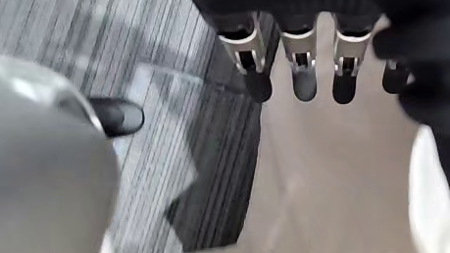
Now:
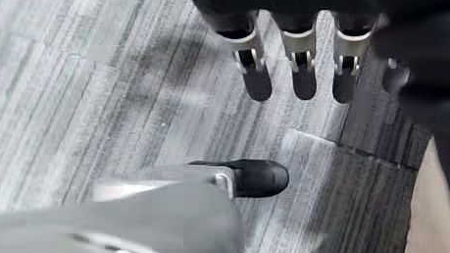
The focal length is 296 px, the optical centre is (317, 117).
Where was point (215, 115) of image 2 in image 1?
[36, 46]
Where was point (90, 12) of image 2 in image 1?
out of view
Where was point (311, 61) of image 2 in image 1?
on the gripper
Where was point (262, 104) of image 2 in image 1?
[103, 34]
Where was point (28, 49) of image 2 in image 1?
out of view
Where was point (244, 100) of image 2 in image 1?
[77, 28]
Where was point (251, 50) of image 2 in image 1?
on the gripper
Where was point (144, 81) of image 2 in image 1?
out of view
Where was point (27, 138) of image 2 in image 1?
out of view
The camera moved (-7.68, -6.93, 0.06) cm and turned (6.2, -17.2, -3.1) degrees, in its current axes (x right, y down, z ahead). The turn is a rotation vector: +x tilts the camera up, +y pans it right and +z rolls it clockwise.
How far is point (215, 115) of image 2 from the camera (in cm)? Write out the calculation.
Match in image 1: (36, 46)
Lens distortion: small
With the camera's turn undone = (36, 46) rotated by (-6.2, 17.2, 3.1) degrees = (176, 80)
Parallax in x = 176 − 215 = -39 px
Pixels from centre = 176 − 317 = -141 px
Depth = (focal length × move right − pixels from centre × move ahead) / parallax = (296 × (-7.68) − (-141) × 0.06) / (-39) = (-2273.28 − (-8.46)) / (-39) = -2264.82 / (-39) = 58.1 cm
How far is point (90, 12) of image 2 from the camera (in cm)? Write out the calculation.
Match in image 1: out of view, so can't triangulate
Depth ≈ 60.7 cm
